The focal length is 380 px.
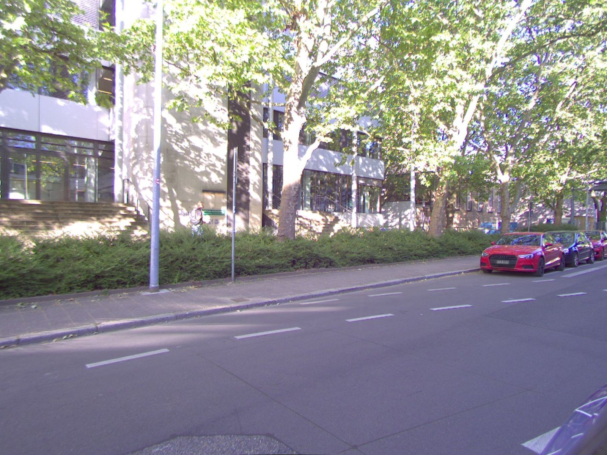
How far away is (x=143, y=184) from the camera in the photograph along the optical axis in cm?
1616

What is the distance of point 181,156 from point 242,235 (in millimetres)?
7199

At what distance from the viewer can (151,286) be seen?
7.82 m

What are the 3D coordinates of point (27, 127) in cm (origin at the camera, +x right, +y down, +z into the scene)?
(-1270, -442, 1666)

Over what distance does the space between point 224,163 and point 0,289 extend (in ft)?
41.3

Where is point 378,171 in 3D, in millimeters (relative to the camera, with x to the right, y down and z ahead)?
(6737, -4881, 34485)

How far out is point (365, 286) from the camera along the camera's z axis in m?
9.74

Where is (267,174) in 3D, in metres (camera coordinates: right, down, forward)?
(-2.05, -2.92, 21.32)

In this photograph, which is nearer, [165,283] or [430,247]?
[165,283]

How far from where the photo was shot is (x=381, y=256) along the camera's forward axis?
1357 cm

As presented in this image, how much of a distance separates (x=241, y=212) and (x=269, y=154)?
421cm

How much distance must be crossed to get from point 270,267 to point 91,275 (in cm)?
447

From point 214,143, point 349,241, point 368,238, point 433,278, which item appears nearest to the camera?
point 433,278

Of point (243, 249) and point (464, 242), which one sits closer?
point (243, 249)

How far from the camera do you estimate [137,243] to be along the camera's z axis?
9.10 m

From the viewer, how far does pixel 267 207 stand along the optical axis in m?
21.1

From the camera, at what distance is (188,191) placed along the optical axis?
17000mm

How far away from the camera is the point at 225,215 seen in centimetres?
1832

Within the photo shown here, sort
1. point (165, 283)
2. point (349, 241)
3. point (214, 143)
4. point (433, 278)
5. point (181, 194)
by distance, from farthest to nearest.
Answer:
1. point (214, 143)
2. point (181, 194)
3. point (349, 241)
4. point (433, 278)
5. point (165, 283)

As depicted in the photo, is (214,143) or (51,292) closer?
(51,292)

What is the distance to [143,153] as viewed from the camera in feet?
53.0

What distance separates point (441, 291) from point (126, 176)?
1418cm

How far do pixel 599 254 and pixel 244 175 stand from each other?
58.7 feet
